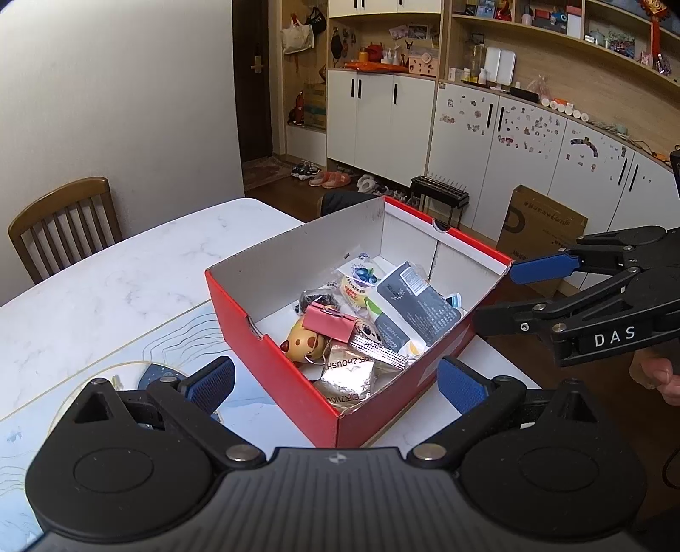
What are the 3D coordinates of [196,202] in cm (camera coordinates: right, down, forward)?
(-59.7, -34.7, 123.8)

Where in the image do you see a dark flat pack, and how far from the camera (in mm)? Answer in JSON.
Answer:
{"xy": [419, 304], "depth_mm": 317}

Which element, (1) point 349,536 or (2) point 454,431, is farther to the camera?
(2) point 454,431

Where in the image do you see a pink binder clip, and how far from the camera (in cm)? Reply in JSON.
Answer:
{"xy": [330, 325], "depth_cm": 31.5}

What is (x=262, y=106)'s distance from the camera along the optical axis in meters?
2.676

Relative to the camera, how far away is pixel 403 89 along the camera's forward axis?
1748mm

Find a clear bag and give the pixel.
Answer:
(361,274)

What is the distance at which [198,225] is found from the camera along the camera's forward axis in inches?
22.92

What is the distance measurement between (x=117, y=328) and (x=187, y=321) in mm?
114

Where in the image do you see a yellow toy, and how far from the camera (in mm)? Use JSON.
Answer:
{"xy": [303, 344], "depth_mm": 314}

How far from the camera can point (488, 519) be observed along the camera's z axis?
3.8 cm

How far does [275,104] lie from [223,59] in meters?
1.912

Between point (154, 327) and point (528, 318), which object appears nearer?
point (528, 318)

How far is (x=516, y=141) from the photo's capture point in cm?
138.9

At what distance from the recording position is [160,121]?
0.942 metres

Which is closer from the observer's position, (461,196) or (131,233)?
(131,233)

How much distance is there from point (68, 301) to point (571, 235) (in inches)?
73.27

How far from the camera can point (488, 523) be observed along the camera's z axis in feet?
0.123

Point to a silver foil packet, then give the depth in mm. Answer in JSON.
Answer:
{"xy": [351, 376], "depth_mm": 286}

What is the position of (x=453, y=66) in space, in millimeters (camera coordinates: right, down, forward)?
(719, -1339, 1531)

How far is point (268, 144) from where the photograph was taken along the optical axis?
9.708ft

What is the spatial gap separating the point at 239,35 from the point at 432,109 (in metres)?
1.892
